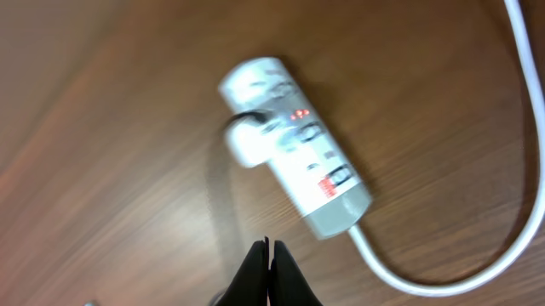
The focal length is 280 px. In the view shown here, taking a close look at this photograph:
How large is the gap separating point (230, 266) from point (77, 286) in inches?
11.87

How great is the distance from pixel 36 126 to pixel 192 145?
12.47 inches

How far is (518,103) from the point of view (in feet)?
0.75

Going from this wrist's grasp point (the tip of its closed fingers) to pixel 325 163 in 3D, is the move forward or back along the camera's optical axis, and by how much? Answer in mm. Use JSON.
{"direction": "forward", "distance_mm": 174}

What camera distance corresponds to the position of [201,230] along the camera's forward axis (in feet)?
1.16

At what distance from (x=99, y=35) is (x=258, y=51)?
0.832 feet

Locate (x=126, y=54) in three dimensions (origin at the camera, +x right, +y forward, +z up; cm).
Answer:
(-19.7, 37.7, 13.4)

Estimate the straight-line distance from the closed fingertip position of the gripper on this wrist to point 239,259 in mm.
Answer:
263

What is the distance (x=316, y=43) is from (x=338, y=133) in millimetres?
95

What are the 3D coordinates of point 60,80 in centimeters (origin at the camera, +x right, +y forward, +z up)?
(-32.8, 42.9, 11.3)

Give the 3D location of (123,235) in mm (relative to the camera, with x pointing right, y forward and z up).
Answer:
(-215, 404, -122)

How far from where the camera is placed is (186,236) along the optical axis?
36.3cm

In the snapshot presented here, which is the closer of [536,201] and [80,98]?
[536,201]

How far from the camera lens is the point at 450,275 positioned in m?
0.26

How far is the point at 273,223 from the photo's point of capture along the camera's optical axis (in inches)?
12.46

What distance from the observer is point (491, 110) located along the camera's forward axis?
0.772ft

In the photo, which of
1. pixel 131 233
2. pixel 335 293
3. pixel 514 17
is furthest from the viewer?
pixel 131 233

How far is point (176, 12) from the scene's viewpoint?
34.3cm

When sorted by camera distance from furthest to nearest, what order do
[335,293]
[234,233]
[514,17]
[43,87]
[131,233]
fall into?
[43,87] > [131,233] > [234,233] > [335,293] > [514,17]

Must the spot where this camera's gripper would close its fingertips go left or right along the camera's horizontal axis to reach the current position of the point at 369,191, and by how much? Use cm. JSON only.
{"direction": "right", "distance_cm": 10.0}

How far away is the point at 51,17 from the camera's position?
0.39m

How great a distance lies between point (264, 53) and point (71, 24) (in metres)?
0.29

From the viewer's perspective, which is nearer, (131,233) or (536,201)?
(536,201)

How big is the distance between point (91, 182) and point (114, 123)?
0.343 ft

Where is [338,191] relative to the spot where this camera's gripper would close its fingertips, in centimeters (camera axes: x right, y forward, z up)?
(6.6, 17.0, -0.3)

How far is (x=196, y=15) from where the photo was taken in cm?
33.3
